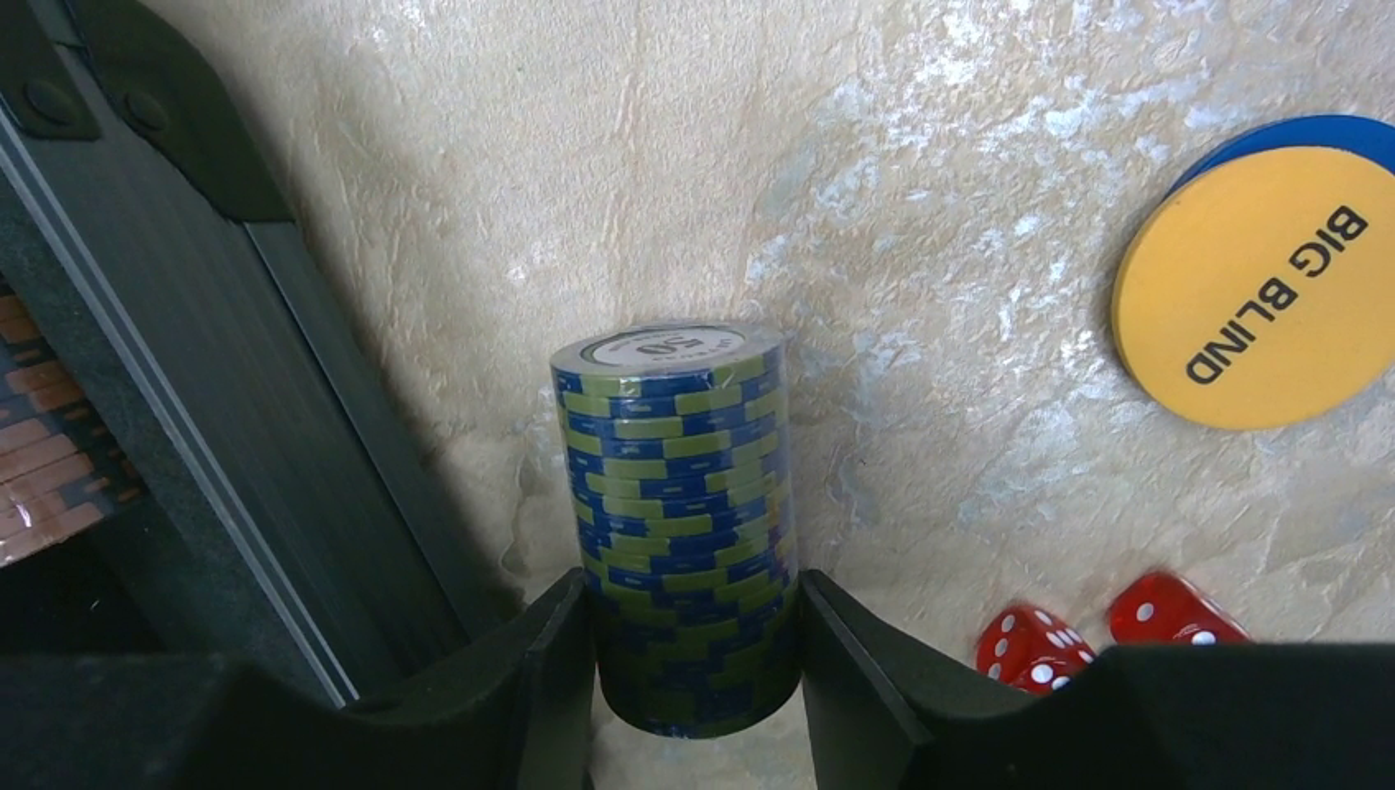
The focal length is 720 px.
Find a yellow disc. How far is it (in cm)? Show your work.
Pixel: (1257, 272)
Edge pixels: (1253, 155), (1253, 428)
Span in the image = 428 - 155 = 273 px
Physical span ≈ 4.7 cm
Distance = focal length · physical span / span in the image = 720 · 4.7 / 273 = 12.4 cm
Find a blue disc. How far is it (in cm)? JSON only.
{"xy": [1357, 135], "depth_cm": 11.4}
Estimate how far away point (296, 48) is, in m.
0.134
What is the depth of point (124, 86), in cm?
10.8
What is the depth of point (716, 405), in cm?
11.1
